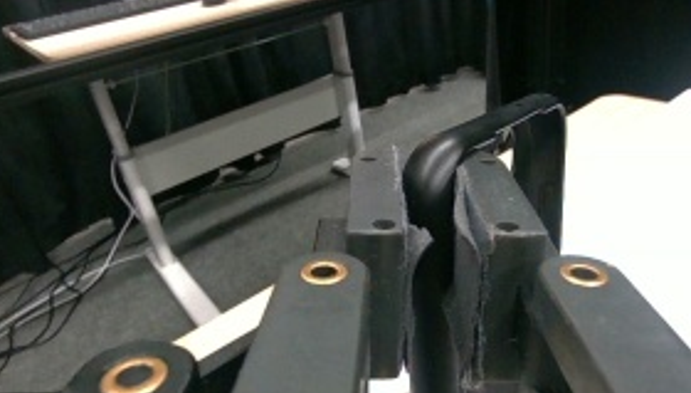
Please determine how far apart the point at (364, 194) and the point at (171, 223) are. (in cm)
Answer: Roughly 195.6 cm.
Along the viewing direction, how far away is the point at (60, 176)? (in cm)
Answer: Roughly 185.4 cm.
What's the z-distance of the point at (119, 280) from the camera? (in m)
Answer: Roughly 1.730 m.
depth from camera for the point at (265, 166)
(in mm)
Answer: Roughly 2251 mm.
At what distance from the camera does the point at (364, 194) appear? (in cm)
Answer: Roughly 9.8 cm.
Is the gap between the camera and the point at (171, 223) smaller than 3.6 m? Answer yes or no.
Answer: Yes.
